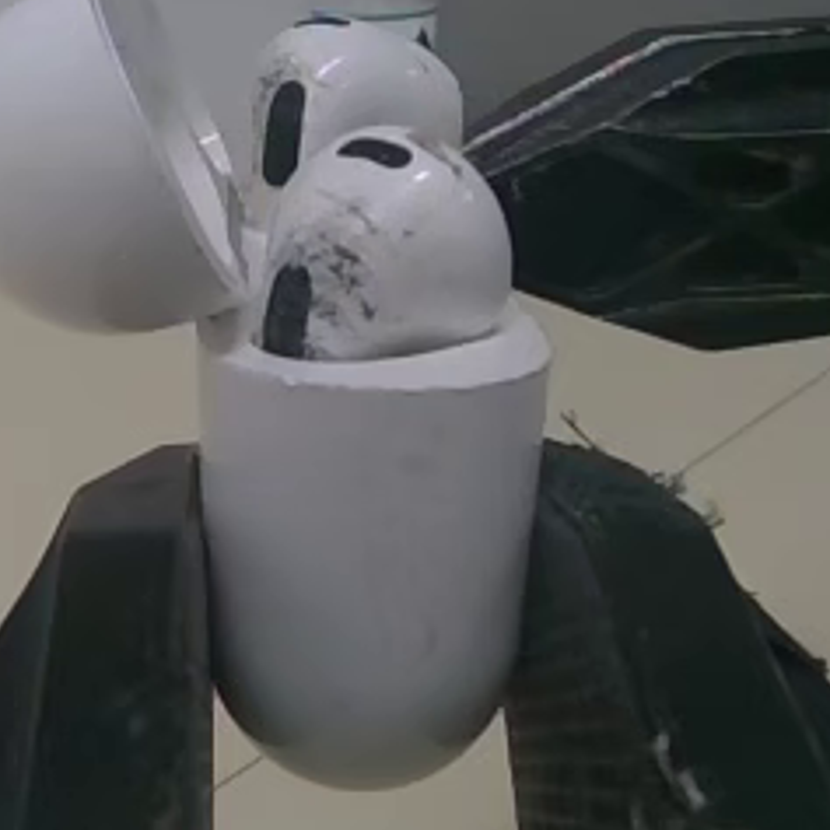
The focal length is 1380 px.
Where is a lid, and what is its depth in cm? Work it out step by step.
Location: (85, 162)
Endpoints: (4, 15), (160, 328)
Apparent size = √((160 - 4)² + (328 - 15)²) = 350 px
Actual size ≈ 2.0 cm
Depth = focal length · actual size / apparent size = 1380 · 2.0 / 350 = 7.9 cm
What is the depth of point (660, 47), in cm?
10.8
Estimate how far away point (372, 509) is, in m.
0.08
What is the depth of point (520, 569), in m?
0.08
